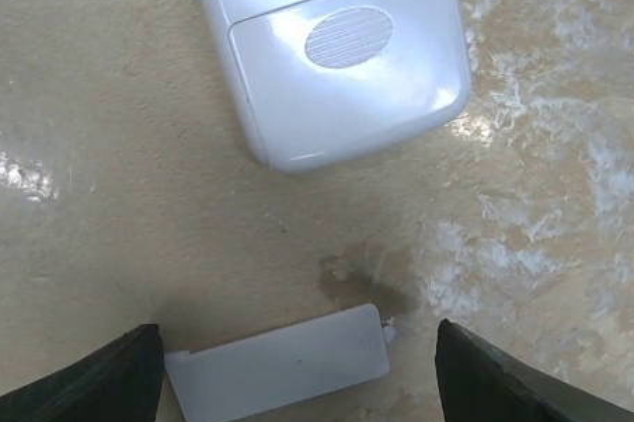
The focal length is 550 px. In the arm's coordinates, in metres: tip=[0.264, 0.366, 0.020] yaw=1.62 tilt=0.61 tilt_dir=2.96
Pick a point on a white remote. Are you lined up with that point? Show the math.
White remote: pixel (335, 23)
Where the gripper would land, going straight down: (292, 324)
Offset right in the image ≈ 0.007 m
Offset up in the image ≈ 0.077 m
Image right, in the arm's axes = (cos(yaw), sin(yaw)) = (cos(1.62), sin(1.62)) = (-0.049, 0.999)
Image up, in the arm's axes = (-sin(yaw), cos(yaw)) = (-0.999, -0.049)
Move = offset right × image right + offset up × image up = 0.007 × (-0.049, 0.999) + 0.077 × (-0.999, -0.049) = (-0.077, 0.003) m
Target = tip + move = (0.264, 0.366) + (-0.077, 0.003) = (0.187, 0.369) m
Length of the move = √((-0.077)² + 0.003²) = 0.077 m
Lined up (within 0.02 m)? 0.077 ≥ 0.02, so no
